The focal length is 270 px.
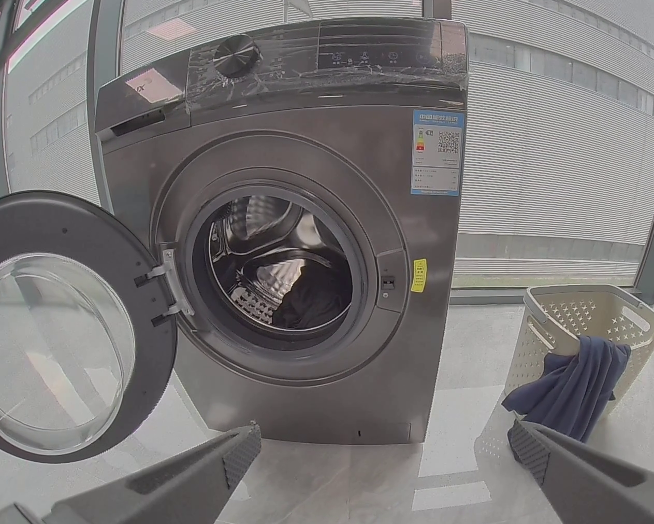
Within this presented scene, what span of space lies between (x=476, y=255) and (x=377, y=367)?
945 mm

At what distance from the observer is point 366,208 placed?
14.76 inches

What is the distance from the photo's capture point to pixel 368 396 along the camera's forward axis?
19.78 inches

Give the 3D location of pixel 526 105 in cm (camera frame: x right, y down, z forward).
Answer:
(81.0, -70.6, 87.7)

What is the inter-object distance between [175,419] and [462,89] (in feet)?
3.42

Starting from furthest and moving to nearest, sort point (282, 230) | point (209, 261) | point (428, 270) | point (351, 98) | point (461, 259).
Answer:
point (461, 259), point (282, 230), point (209, 261), point (428, 270), point (351, 98)

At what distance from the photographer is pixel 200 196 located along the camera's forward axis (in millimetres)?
415

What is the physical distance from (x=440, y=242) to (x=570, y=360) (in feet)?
1.27

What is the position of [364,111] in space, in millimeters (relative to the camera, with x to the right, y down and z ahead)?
(41, -192, 321)

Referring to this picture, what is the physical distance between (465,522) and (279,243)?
2.533ft

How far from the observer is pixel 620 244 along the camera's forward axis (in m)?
0.97

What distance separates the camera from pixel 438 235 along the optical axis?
362 millimetres

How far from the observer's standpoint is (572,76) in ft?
2.52

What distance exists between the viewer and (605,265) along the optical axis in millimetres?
1032

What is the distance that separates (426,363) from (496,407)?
0.42 metres

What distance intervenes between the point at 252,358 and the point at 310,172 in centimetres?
36.9

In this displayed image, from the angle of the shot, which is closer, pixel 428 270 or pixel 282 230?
pixel 428 270

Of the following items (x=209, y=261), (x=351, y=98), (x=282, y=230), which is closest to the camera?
(x=351, y=98)

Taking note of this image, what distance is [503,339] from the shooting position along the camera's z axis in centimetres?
88.9

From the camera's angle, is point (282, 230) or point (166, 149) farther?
point (282, 230)

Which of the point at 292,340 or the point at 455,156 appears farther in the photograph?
the point at 292,340

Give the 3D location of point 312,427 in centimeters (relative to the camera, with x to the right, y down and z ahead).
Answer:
(-4.7, 38.9, 57.3)

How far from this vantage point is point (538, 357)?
47.9 centimetres
